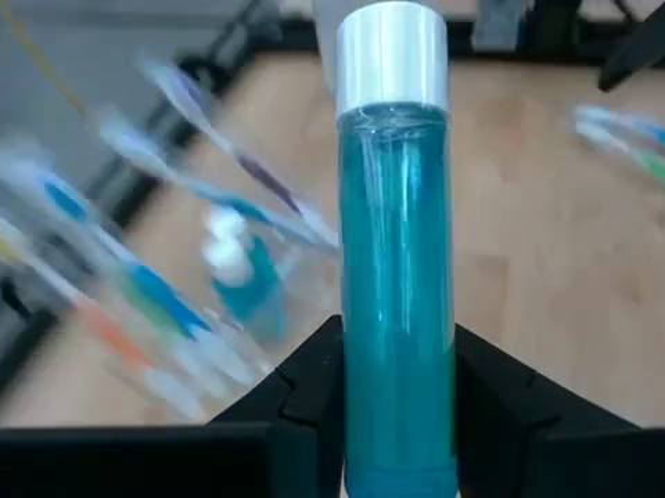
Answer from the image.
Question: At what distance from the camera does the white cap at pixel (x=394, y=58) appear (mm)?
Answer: 79mm.

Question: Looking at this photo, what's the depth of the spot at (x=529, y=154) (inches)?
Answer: 16.5in.

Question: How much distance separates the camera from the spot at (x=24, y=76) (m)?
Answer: 2.553m.

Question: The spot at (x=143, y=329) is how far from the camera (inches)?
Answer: 10.5in.

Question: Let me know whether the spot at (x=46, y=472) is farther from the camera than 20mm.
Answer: Yes.

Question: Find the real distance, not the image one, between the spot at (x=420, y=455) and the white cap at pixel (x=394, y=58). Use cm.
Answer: 6.8cm.

